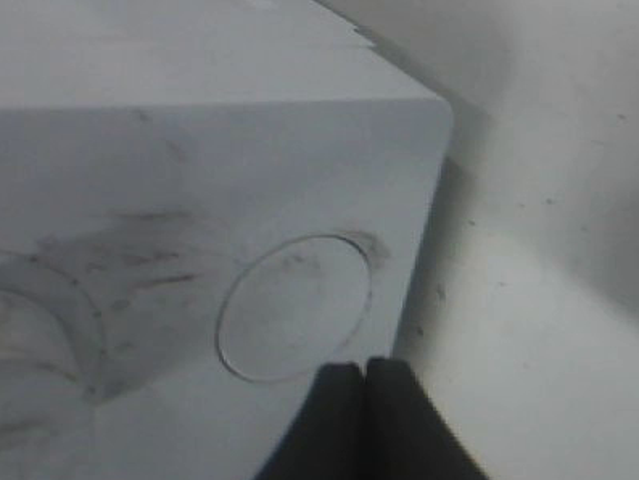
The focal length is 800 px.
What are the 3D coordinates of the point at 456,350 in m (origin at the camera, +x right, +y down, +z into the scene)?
(0.033, 0.027, 0.194)

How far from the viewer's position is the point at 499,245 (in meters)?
0.177

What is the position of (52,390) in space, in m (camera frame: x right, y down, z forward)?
(-0.039, 0.022, 0.123)

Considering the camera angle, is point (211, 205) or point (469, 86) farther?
point (469, 86)

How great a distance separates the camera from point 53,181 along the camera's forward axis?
12.3 centimetres

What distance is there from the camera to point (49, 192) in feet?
0.405

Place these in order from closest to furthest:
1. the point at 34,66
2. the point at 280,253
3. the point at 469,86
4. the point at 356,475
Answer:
the point at 356,475 < the point at 34,66 < the point at 280,253 < the point at 469,86

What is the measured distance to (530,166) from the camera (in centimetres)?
16.7

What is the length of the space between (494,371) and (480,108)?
6.0 cm

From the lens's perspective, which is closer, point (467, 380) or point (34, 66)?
point (34, 66)

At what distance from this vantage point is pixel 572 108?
15.5 cm

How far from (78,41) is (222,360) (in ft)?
0.213

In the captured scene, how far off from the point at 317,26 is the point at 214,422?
91 millimetres

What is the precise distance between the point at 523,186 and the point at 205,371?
0.076 m

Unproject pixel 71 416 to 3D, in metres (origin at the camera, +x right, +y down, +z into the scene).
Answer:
(-0.038, 0.027, 0.127)

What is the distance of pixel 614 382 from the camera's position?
15.4cm

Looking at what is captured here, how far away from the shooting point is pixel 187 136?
0.131 meters

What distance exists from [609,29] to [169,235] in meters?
0.088

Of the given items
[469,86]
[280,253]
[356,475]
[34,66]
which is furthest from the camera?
[469,86]

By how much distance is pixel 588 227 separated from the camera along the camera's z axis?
6.12 inches

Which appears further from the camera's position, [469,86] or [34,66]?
[469,86]

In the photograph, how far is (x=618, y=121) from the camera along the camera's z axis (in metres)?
0.146

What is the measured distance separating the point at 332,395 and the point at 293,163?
0.174 feet
